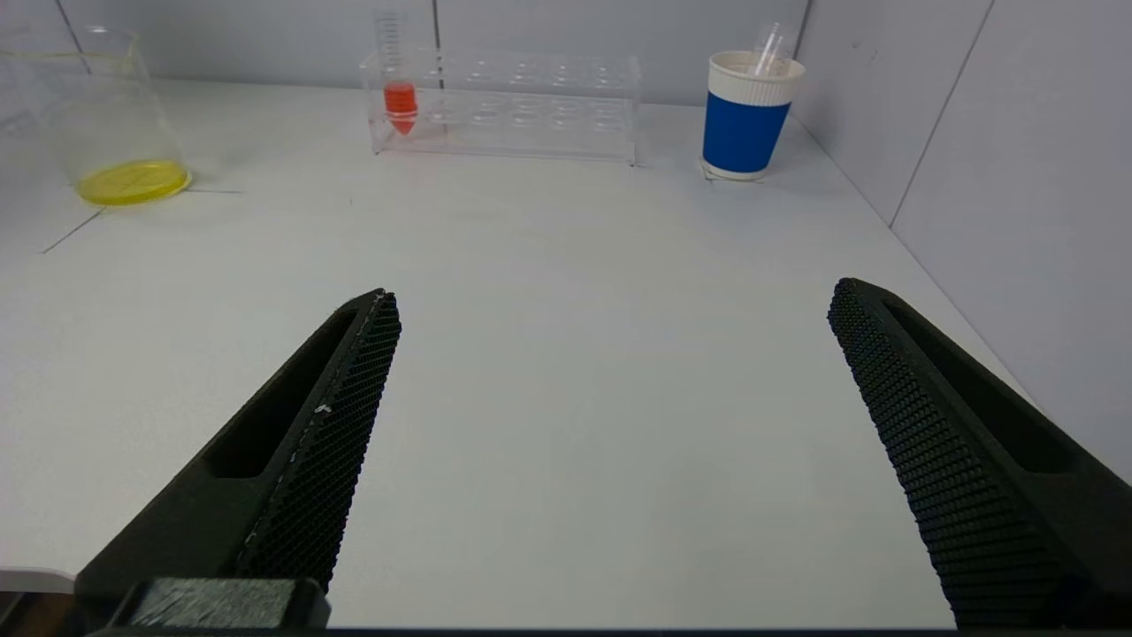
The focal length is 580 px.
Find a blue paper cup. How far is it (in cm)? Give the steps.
Position in the image: (748, 100)
Endpoints: (747, 180), (756, 77)
Apparent span = √((756 - 747)² + (180 - 77)²) = 103 px
Physical span ≈ 8.7 cm
Depth = focal length × physical span / apparent span = 580 × 8.7 / 103 = 49.0 cm
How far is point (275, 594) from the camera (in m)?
0.061
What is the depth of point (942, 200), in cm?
39.2
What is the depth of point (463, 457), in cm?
26.0
